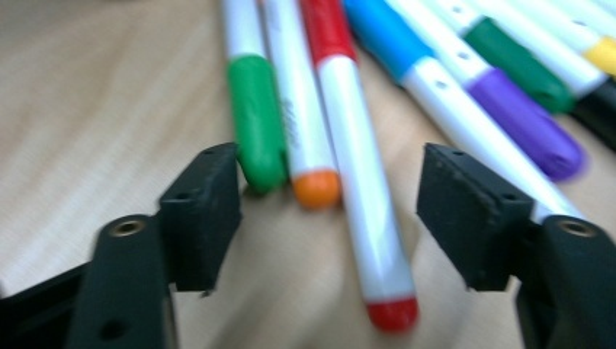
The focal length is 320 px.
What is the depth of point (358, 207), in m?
0.103
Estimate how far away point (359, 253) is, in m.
0.100
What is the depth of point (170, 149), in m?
0.111
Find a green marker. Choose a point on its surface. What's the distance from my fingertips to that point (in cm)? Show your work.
Where the fingertips would meet: pixel (336, 180), depth ≈ 11.2 cm
Green marker: pixel (254, 105), depth ≈ 11.0 cm
Ahead = object depth - fingertip depth = 11.0 - 11.2 = -0.2 cm
Right of the fingertips ≈ -2.8 cm
Down from the fingertips ≈ -2.6 cm
Distance = sqrt(ahead^2 + right^2 + down^2) = sqrt((-0.2)^2 + (-2.8)^2 + (-2.6)^2) = 3.8 cm
